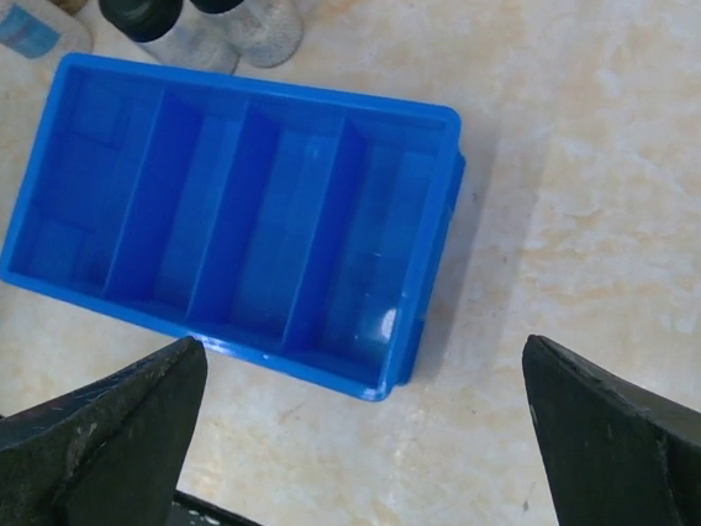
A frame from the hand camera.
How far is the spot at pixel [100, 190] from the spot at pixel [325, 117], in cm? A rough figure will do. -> 25 cm.
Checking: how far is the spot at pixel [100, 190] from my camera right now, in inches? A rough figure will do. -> 20 in.
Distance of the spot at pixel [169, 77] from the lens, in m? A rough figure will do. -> 0.42 m.
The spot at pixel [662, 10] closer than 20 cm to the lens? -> No.
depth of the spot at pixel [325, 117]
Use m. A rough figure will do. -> 0.41 m.
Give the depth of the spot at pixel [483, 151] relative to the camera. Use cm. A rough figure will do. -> 43 cm.
